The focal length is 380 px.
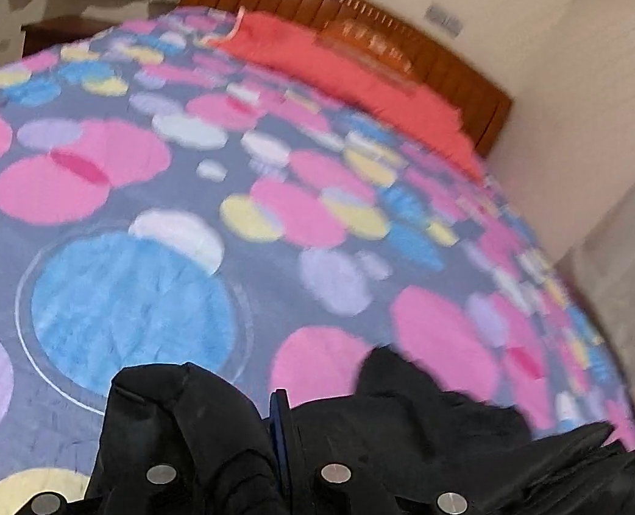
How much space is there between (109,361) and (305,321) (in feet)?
0.519

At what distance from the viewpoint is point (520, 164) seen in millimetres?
1393

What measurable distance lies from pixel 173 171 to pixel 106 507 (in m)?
0.368

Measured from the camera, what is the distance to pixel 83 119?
14.79 inches

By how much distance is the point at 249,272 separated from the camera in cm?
31.1

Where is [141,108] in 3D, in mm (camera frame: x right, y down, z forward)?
(-235, -219, 460)

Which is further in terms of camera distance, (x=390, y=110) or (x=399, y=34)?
(x=399, y=34)

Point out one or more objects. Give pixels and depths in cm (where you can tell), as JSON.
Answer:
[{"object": "black jacket", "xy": [214, 434]}, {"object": "bed", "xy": [67, 173], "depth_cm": 29.2}, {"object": "wooden headboard", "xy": [372, 33], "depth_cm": 112.0}]

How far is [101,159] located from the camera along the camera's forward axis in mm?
333

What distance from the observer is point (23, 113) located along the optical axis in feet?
1.082

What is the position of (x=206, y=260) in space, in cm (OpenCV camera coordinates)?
(-8.9, 0.2, 29.5)

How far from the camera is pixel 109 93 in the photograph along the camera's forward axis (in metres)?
0.460

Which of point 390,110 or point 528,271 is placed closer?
point 528,271

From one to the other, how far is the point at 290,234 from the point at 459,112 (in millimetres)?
1392

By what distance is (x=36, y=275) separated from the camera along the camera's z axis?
0.200m

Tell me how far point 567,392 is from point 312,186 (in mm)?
511

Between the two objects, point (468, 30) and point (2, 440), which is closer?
point (2, 440)

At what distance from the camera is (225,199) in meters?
0.376
